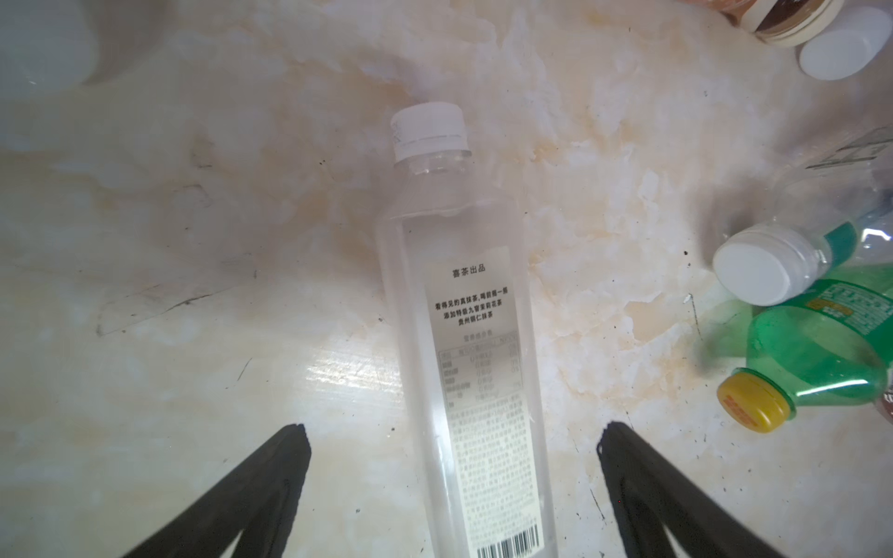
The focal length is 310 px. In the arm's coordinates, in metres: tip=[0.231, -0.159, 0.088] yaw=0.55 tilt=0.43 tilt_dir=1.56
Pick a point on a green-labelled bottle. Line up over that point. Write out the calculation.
Green-labelled bottle: pixel (820, 342)
Spot straight below the gripper: (436, 405)
Error right in the picture ≈ 0.235 m
Error up in the picture ≈ -0.001 m
Picture right, in the arm's axes = (cos(yaw), sin(yaw)) = (cos(0.55), sin(0.55)) = (0.853, 0.523)
Picture up, in the arm's axes = (-sin(yaw), cos(yaw)) = (-0.523, 0.853)
Move = error right × picture right + error up × picture up = 0.235 × (0.853, 0.523) + (-0.001) × (-0.523, 0.853) = (0.201, 0.122) m
Target = tip + move = (0.231, -0.159) + (0.201, 0.122) = (0.432, -0.037) m
Length of the move = √(0.201² + 0.122²) = 0.235 m
Already lined up (within 0.02 m)? 0.235 ≥ 0.02, so no
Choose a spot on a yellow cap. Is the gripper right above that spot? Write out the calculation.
Yellow cap: pixel (749, 396)
Spot straight below the gripper: (436, 405)
Error right in the picture ≈ 0.195 m
Error up in the picture ≈ -0.033 m (as if seen from straight overhead; perspective puts the point's pixel above the landing spot)
Picture right, in the arm's axes = (cos(yaw), sin(yaw)) = (cos(0.55), sin(0.55)) = (0.853, 0.523)
Picture up, in the arm's axes = (-sin(yaw), cos(yaw)) = (-0.523, 0.853)
Move = error right × picture right + error up × picture up = 0.195 × (0.853, 0.523) + (-0.033) × (-0.523, 0.853) = (0.184, 0.074) m
Target = tip + move = (0.231, -0.159) + (0.184, 0.074) = (0.415, -0.085) m
Length of the move = √(0.184² + 0.074²) = 0.198 m
Lined up (within 0.02 m)? 0.198 ≥ 0.02, so no
